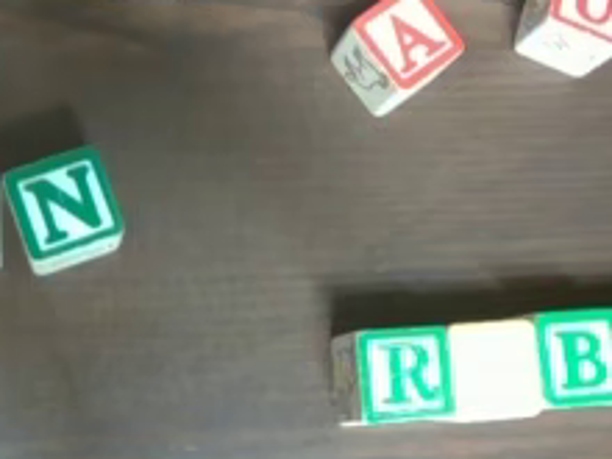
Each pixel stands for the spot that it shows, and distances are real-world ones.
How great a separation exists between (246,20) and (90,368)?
13.3 cm

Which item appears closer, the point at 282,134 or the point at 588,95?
the point at 282,134

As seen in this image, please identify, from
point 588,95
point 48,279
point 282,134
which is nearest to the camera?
point 48,279

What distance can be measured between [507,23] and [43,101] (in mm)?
176

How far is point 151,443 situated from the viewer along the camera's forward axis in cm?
28.9

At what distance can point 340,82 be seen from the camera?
0.326 m

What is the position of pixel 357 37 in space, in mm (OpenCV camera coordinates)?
(17, -64, 299)

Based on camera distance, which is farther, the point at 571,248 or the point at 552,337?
the point at 571,248

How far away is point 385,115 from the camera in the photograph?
32.8 cm

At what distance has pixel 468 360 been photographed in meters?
0.286

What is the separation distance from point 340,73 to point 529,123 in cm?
7.5

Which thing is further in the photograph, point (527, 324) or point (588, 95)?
point (588, 95)

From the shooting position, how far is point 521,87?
1.128 ft

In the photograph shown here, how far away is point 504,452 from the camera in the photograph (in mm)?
317

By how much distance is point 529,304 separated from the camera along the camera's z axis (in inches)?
12.94

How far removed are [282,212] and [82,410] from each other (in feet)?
0.305

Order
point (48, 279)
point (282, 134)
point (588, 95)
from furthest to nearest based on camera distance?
point (588, 95) → point (282, 134) → point (48, 279)

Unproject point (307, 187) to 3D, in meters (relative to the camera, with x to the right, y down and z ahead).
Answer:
(0.000, -0.015, 0.316)

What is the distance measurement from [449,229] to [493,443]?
0.075 metres

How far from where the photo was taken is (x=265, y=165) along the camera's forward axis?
314mm

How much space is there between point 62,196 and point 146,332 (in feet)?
0.183

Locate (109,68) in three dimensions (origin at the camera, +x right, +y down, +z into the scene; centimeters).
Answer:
(-6.8, -5.6, 30.7)

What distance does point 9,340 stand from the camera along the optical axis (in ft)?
0.932
